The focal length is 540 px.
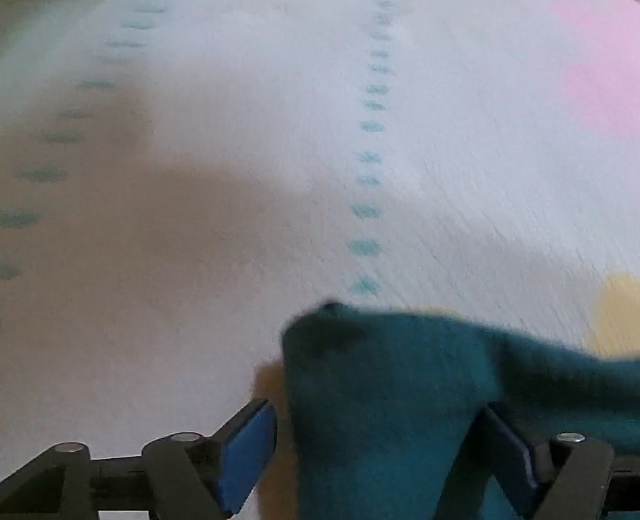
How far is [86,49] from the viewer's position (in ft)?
0.964

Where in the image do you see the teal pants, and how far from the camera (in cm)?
[382,406], 13.8 cm

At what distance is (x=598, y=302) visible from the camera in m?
0.197

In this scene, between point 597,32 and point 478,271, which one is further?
point 597,32

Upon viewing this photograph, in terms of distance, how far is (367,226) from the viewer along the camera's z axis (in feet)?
0.708

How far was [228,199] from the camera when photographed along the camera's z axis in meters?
0.222

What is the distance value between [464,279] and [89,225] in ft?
0.506

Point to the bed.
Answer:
[166, 133]

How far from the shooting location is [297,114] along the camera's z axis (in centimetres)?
25.6

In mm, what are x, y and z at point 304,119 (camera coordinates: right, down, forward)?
(-8, -68, 255)

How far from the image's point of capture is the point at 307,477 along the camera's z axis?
13.6 centimetres

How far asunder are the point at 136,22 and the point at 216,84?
0.327 feet

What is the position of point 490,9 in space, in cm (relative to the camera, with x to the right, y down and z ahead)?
(11.7, -18.1, 34.1)

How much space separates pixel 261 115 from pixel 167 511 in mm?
211

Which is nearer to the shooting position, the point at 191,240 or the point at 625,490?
the point at 625,490

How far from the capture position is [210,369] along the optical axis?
176 mm

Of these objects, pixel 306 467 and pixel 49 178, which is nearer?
pixel 306 467

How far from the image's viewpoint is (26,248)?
204 mm

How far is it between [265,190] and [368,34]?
0.476 feet
